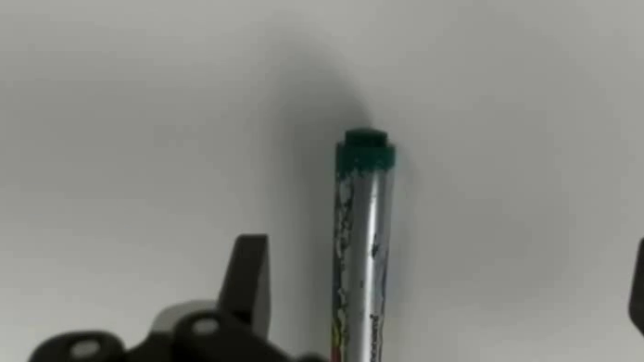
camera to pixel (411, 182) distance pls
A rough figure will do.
About 9 inches

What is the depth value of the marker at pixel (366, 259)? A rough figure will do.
About 9 inches

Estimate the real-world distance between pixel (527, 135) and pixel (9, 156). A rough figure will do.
About 7 inches

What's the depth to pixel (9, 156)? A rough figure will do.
About 10 inches

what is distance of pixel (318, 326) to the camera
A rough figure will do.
About 10 inches

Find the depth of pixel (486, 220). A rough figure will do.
About 9 inches

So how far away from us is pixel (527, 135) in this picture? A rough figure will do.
About 9 inches

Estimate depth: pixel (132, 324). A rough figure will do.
About 10 inches

